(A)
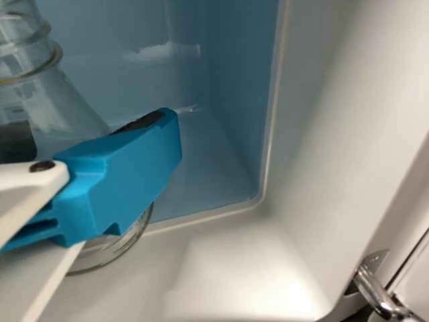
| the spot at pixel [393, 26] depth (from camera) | 8.4 cm |
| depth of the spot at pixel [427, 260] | 11.0 cm |
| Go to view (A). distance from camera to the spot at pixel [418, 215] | 10.7 cm |
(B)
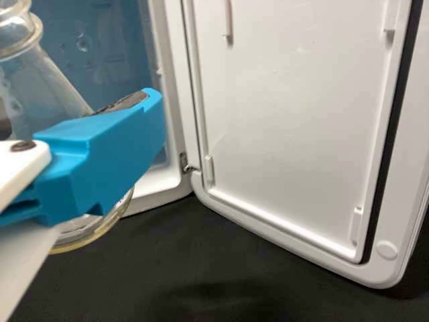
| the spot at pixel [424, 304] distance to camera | 26.9 cm |
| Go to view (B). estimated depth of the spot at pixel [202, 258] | 34.3 cm |
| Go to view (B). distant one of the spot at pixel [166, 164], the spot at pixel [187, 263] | the spot at pixel [166, 164] |
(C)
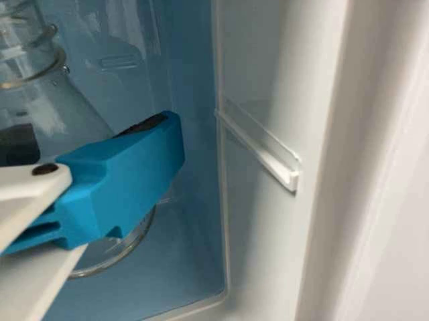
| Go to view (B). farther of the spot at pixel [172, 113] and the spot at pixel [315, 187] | the spot at pixel [172, 113] |
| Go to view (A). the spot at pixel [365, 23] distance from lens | 9.1 cm |
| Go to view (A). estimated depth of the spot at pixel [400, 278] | 12.2 cm |
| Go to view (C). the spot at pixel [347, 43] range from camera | 7.5 cm |
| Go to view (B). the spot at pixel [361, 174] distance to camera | 24.1 cm |
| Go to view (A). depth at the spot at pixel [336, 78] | 10.7 cm |
